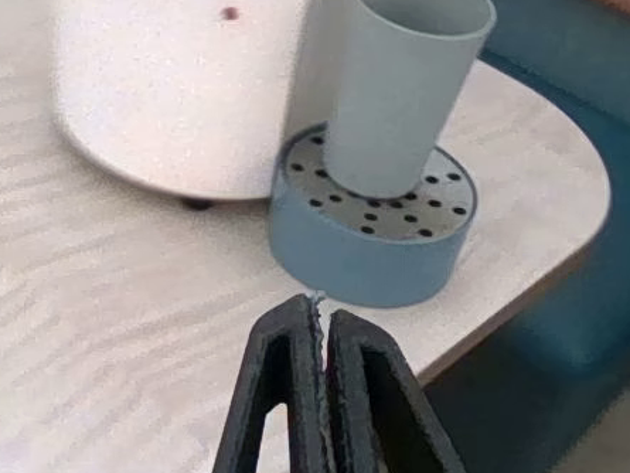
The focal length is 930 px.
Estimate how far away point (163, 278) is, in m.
0.566
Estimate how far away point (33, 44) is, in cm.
73.9
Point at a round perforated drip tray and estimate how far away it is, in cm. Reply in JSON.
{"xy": [363, 247], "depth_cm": 53.4}
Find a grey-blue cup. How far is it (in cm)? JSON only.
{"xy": [419, 16], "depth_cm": 52.8}
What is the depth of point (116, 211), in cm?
60.6
